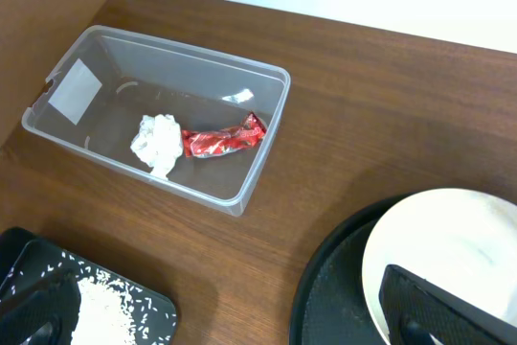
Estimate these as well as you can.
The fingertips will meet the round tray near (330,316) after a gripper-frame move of 11 cm to the right, 23 cm down and 17 cm forward.
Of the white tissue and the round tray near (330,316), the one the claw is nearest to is the round tray.
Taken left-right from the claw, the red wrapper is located 2 cm to the left.
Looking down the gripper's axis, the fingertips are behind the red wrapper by 33 cm.
